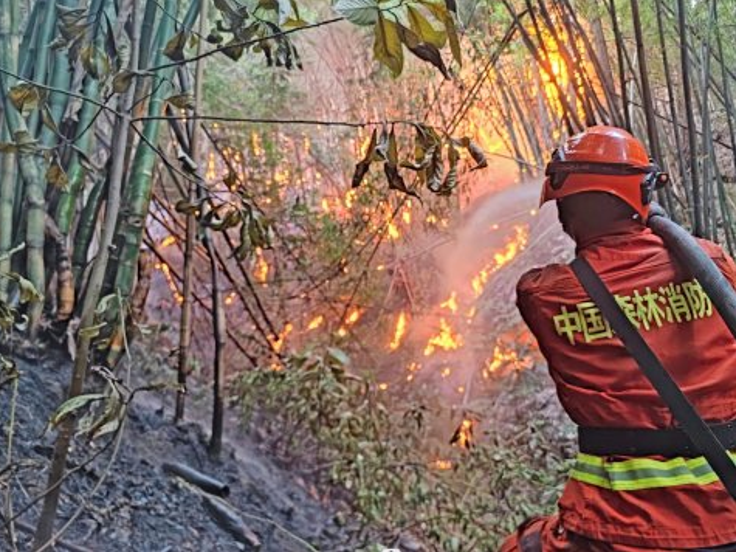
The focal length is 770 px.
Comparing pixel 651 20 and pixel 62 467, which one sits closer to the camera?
pixel 62 467

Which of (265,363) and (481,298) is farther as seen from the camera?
(481,298)

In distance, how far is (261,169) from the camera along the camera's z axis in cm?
523

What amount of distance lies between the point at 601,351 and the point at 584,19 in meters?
2.11

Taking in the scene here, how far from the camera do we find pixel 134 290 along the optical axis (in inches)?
115

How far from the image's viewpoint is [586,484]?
4.84ft

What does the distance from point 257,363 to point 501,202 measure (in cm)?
402

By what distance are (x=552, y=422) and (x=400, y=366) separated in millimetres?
1429

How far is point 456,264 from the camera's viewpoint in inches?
277

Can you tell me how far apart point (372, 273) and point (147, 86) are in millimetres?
3981

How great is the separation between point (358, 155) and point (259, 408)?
273 centimetres

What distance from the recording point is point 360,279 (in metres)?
5.35

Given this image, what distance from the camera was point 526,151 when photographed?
711 cm

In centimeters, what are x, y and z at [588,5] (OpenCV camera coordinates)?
(86, -105, 299)

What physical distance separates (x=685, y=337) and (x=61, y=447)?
1.23 metres

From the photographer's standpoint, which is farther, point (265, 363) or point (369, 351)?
point (369, 351)

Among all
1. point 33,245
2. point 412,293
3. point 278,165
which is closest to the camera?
point 33,245

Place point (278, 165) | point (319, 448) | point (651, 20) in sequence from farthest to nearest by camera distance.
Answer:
point (278, 165), point (319, 448), point (651, 20)

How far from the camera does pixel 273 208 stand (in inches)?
200

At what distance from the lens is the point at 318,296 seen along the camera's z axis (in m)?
5.47

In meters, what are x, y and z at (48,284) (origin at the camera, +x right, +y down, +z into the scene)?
(-1.15, 0.03, 2.82)

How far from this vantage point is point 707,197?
2.15 metres

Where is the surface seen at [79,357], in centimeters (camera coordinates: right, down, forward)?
(-55, 16, 149)
